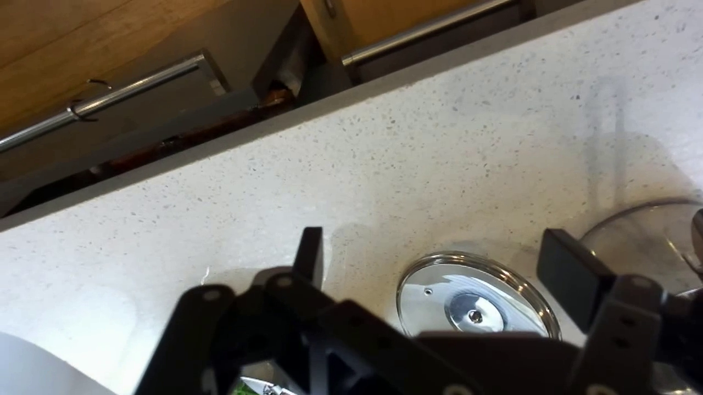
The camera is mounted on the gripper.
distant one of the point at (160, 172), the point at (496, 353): The point at (160, 172)
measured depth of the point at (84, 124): 438 mm
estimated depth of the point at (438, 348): 91 mm
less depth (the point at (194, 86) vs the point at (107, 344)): The point at (194, 86)
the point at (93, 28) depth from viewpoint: 1244 mm
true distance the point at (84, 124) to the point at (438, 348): 481 mm
